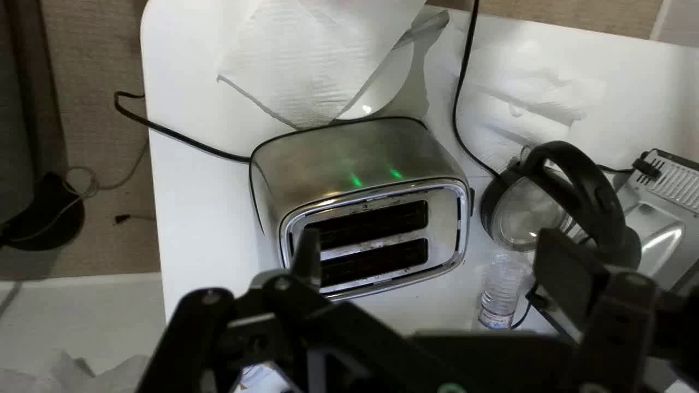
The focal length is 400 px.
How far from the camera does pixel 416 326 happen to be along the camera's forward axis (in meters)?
0.793

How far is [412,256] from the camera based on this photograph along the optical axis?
0.466 metres

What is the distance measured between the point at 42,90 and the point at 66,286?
2.322 ft

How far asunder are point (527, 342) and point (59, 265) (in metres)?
1.676

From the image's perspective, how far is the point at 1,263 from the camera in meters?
1.329

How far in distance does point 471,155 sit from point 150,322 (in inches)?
46.77

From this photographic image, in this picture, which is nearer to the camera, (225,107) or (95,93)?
(225,107)

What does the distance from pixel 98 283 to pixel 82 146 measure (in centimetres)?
51.1

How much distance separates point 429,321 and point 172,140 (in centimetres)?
57.3

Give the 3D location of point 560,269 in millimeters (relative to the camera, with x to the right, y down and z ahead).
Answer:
(73, 25, 140)

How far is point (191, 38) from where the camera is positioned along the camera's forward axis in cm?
46.9

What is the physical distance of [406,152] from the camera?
1.529 feet

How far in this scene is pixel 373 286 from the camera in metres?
0.469

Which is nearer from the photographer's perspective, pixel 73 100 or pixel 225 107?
pixel 225 107

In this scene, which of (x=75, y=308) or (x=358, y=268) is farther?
(x=75, y=308)

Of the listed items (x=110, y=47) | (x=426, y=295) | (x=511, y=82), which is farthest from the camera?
(x=110, y=47)

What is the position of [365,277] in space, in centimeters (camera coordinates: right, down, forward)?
(1.5, 9.0, 46.2)

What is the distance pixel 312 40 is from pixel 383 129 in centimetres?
13.9

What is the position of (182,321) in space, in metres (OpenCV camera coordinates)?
(-0.042, 0.030, 0.099)

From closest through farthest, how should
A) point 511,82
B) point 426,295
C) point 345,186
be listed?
point 345,186 → point 511,82 → point 426,295

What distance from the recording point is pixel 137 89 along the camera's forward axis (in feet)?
3.914

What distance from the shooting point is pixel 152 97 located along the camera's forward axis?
490 mm

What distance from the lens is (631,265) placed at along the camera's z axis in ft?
1.710
